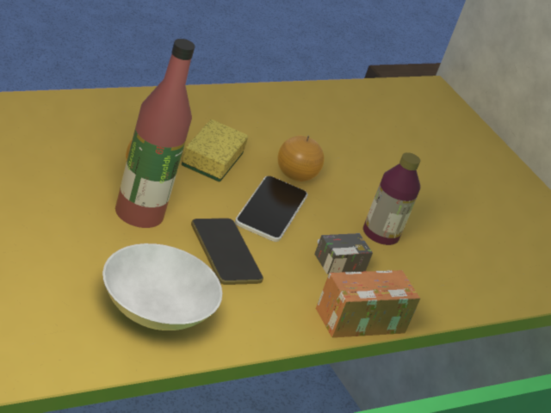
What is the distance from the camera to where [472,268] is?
214.1 cm

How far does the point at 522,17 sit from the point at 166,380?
3.554ft

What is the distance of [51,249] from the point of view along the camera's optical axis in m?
1.890

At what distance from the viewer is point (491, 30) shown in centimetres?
251.5

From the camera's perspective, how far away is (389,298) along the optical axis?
1894 millimetres

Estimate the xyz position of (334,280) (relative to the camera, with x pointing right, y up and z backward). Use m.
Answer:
(0.085, -0.106, -1.894)

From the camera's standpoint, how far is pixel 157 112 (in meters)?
1.879

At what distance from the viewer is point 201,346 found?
181.1 centimetres

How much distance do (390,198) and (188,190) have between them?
12.61 inches

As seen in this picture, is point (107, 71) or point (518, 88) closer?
point (518, 88)

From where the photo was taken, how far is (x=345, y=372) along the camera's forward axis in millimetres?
3035

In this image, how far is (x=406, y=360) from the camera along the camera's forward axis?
2.830m

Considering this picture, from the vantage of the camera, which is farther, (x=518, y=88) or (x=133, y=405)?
(x=133, y=405)

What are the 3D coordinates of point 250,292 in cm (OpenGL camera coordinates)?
(-3.6, -12.5, -193.5)

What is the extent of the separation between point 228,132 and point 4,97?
37.1cm

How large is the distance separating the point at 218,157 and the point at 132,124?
0.178m

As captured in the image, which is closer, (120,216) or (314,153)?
(120,216)
